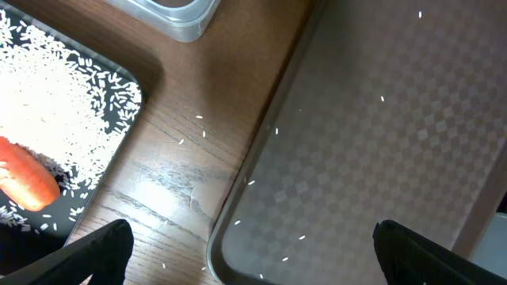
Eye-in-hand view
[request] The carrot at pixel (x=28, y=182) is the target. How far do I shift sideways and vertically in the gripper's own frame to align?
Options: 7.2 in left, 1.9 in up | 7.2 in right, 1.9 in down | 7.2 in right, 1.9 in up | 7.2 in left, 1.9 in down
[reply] 7.2 in left, 1.9 in down
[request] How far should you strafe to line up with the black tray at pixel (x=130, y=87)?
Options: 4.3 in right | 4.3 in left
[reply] 4.3 in left
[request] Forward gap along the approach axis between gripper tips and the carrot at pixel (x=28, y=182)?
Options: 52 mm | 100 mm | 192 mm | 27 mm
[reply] 100 mm
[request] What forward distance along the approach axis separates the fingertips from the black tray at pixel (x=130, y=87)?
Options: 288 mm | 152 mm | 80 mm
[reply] 152 mm
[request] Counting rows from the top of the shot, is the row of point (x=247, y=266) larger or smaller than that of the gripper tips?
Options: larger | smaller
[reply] larger
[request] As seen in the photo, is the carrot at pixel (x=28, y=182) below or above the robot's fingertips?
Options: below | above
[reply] above
